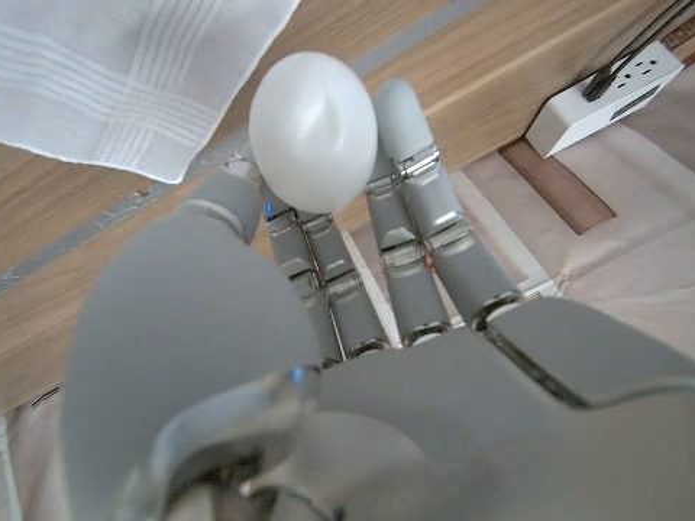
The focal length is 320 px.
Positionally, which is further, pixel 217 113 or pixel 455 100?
pixel 455 100

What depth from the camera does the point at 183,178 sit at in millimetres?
266

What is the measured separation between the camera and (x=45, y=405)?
1.547 feet

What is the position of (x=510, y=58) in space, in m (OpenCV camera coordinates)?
(0.160, -0.186, 0.354)

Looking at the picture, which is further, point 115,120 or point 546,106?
point 546,106

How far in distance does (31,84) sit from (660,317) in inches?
23.83

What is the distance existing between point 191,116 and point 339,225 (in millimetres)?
271

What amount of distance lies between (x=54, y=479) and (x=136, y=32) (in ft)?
2.034

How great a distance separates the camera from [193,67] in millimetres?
198

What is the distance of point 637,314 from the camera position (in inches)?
16.43

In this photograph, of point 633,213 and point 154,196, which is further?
point 633,213

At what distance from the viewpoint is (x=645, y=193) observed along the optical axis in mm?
478

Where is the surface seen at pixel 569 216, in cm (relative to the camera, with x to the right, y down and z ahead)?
(29.4, -5.3, 47.5)

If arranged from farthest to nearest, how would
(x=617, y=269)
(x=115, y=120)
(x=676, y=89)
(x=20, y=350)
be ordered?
(x=676, y=89), (x=617, y=269), (x=20, y=350), (x=115, y=120)

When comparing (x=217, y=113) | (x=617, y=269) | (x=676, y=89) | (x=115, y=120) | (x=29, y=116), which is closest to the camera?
(x=29, y=116)

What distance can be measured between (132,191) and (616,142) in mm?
624

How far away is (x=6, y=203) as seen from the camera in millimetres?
203

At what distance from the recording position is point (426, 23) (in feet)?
0.868

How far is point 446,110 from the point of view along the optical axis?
0.374 m

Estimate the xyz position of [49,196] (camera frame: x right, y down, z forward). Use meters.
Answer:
(-0.221, -0.044, 0.215)

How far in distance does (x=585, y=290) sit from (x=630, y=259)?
0.214 ft

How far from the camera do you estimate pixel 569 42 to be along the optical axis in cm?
38.2

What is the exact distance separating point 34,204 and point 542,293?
533 mm
